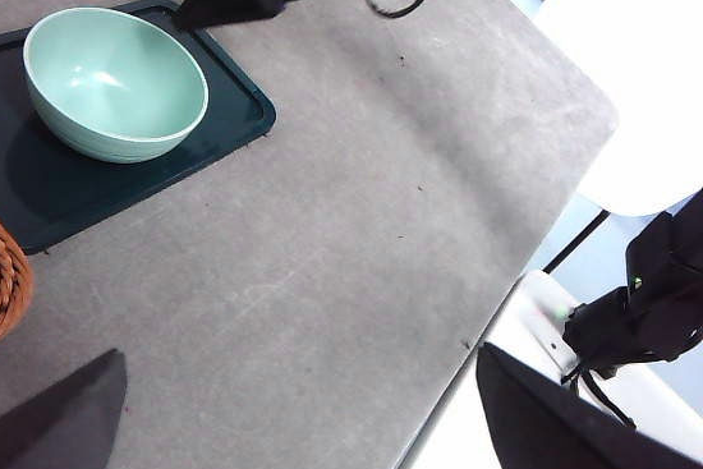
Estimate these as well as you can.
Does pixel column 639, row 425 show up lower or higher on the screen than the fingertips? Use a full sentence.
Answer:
In the shot, pixel column 639, row 425 appears lower than the fingertips.
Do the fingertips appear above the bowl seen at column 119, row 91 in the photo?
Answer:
No.
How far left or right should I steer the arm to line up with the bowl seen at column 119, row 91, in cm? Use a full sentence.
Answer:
The left/right displacement of the bowl seen at column 119, row 91 relative to the tool tip is 14.7 cm left.
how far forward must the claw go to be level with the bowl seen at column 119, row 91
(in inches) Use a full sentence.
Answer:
To be level with the bowl seen at column 119, row 91, the gripper must still advance 14.3 in.
